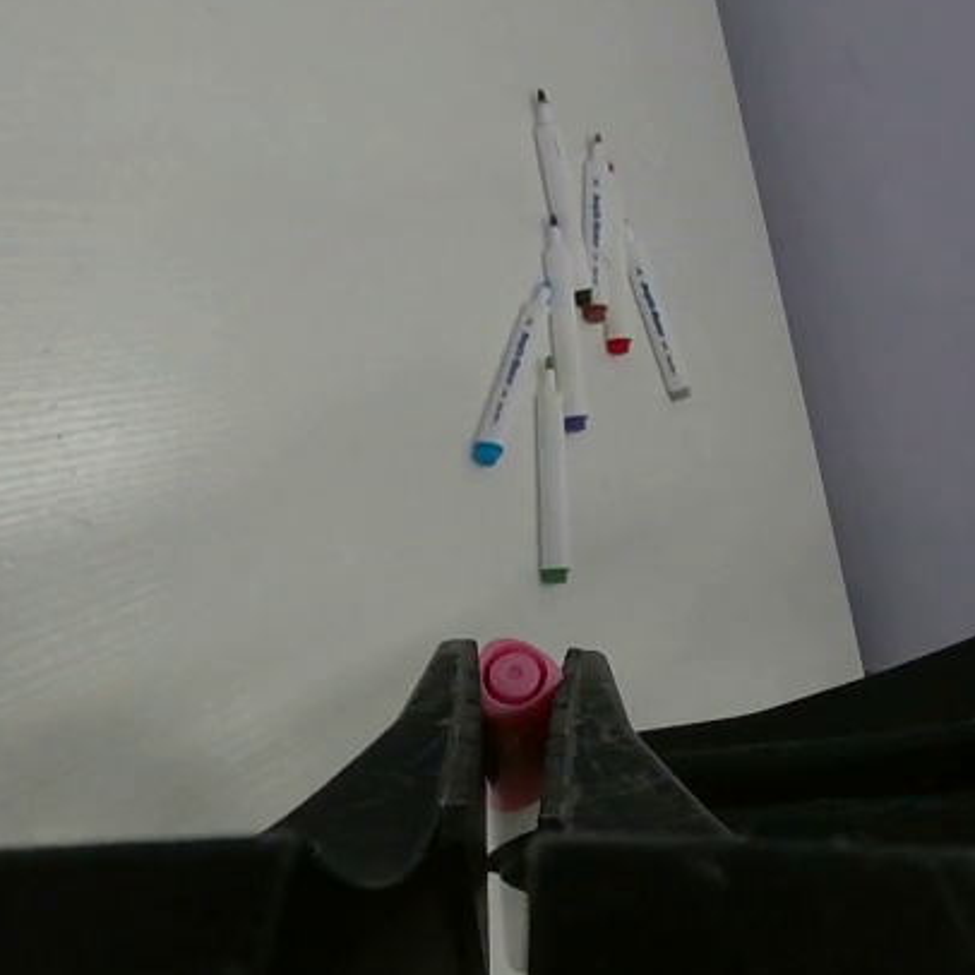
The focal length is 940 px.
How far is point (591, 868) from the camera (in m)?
0.03
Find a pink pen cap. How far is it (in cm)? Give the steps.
Position in the image: (522, 678)
Opposite edges: (521, 642), (521, 808)
Size in the image = 808 - 642 = 166 px
Real size: about 2.4 cm
Distance from the camera = focal length * real size / size in the image = 940 * 2.4 / 166 = 13.6 cm
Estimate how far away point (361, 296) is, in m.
0.37
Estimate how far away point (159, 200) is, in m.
0.31
